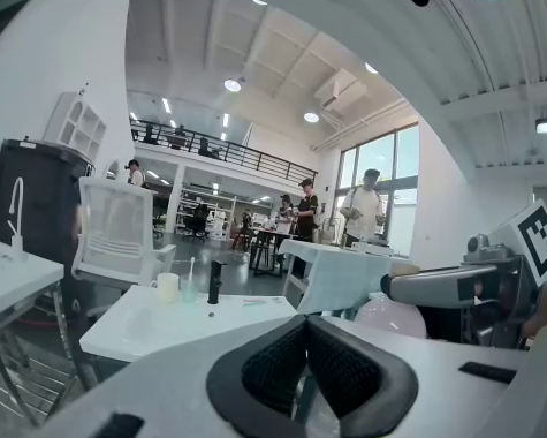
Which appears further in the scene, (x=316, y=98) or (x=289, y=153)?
(x=289, y=153)

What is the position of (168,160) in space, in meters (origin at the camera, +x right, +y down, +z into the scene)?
(-3.350, -1.842, 5.156)

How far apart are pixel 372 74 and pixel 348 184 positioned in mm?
3673

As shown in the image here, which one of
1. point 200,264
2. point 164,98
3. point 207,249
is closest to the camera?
point 200,264

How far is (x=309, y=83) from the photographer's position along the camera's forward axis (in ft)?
15.909

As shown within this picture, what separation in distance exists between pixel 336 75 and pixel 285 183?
161.96 inches

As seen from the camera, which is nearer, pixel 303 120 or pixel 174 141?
pixel 174 141

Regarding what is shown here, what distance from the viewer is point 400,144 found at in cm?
415.1

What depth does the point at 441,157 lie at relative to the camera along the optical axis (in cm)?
271.5

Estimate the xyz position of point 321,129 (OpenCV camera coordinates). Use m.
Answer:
(1.844, -3.637, 6.428)

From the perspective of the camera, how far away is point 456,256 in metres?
2.195

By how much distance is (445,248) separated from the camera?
2.448 m

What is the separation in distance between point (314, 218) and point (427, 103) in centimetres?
224.7

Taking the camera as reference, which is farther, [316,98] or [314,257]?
[316,98]

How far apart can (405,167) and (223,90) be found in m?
6.220

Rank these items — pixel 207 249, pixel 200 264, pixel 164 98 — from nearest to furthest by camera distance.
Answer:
pixel 200 264 < pixel 207 249 < pixel 164 98

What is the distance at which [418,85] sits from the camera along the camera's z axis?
1133 mm

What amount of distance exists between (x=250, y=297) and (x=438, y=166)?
14.927 ft

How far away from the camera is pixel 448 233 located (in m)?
2.431

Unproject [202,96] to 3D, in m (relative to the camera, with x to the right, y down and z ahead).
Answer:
(-2.532, -4.135, 5.207)

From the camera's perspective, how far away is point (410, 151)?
12.462 feet

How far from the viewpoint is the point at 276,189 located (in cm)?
669.4

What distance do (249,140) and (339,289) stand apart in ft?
20.976
